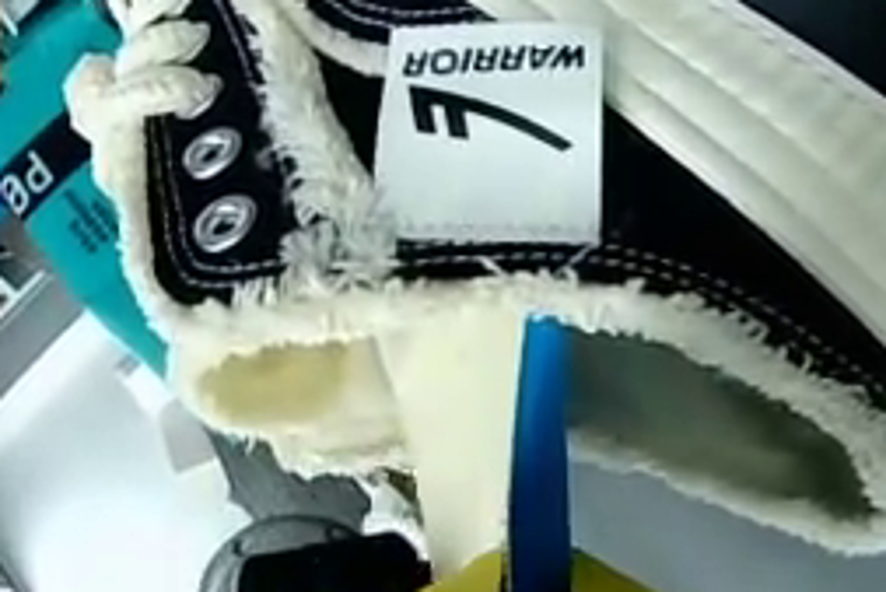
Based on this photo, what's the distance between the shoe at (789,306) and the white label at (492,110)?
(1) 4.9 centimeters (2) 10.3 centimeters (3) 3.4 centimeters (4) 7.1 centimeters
1
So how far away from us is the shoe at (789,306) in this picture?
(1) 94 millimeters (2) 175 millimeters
1
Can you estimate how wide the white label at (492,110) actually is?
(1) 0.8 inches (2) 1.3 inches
2
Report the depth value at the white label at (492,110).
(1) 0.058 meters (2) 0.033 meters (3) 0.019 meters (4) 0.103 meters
4
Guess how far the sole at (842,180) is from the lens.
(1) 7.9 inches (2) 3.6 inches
2
